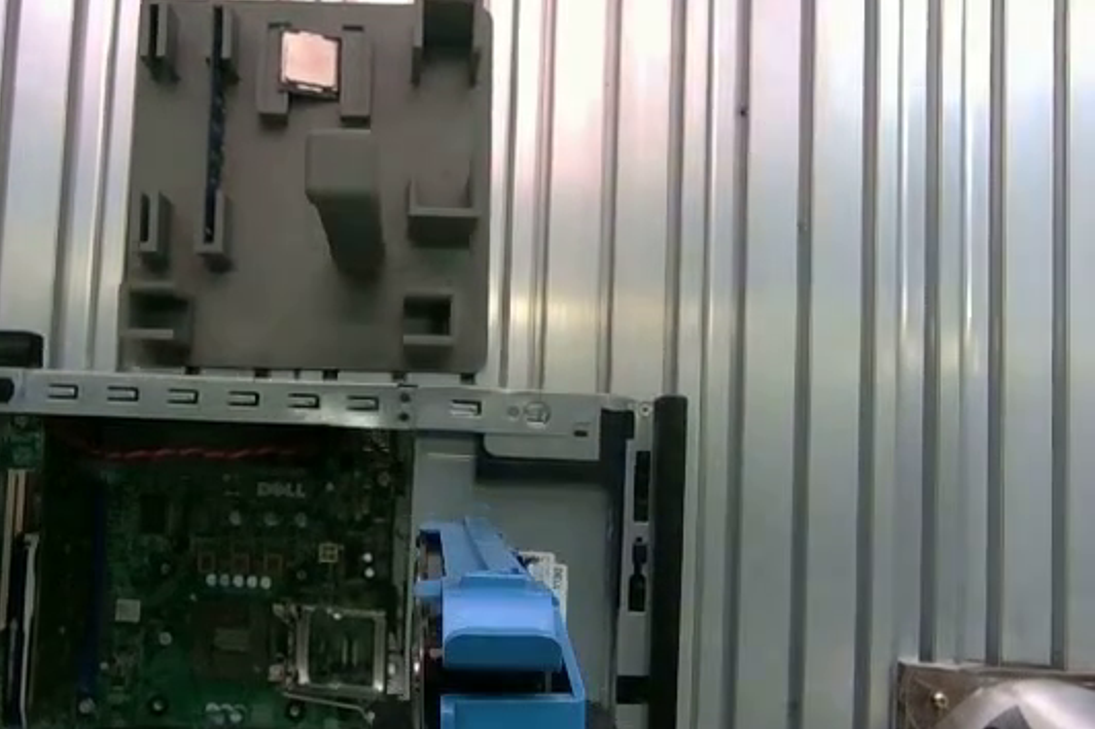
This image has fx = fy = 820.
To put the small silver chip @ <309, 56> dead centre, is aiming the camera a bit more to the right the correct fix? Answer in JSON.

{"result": "no"}

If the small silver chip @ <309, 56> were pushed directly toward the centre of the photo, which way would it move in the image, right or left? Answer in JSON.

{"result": "right"}

